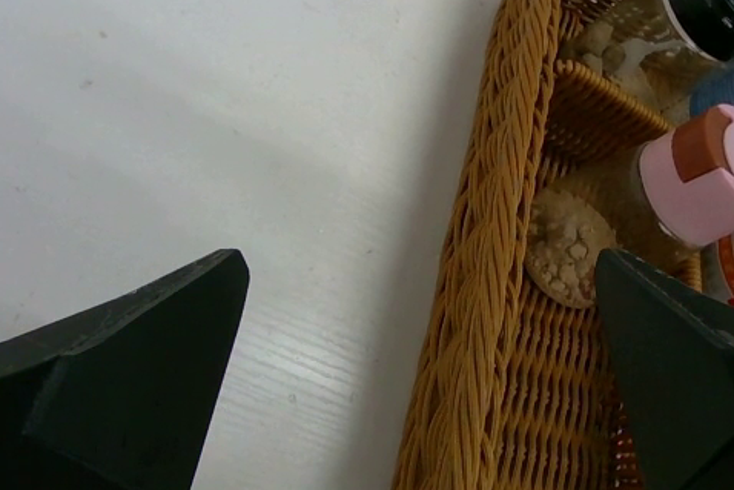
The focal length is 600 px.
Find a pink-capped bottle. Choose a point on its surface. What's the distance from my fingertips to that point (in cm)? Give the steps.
Where the fingertips would meet: at (418, 264), depth ~ 14.9 cm
Pink-capped bottle: at (710, 180), depth ~ 21.3 cm
Ahead = object depth - fingertip depth = 21.3 - 14.9 = 6.4 cm
Right of the fingertips ~ 10.2 cm
Down from the fingertips ~ -2.3 cm
Distance = sqrt(ahead**2 + right**2 + down**2) = sqrt(6.4**2 + 10.2**2 + (-2.3)**2) = 12.3 cm
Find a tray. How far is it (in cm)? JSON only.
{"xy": [518, 461], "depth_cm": 24.8}
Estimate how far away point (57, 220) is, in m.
0.21
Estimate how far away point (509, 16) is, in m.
0.34
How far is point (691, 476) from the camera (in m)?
0.09
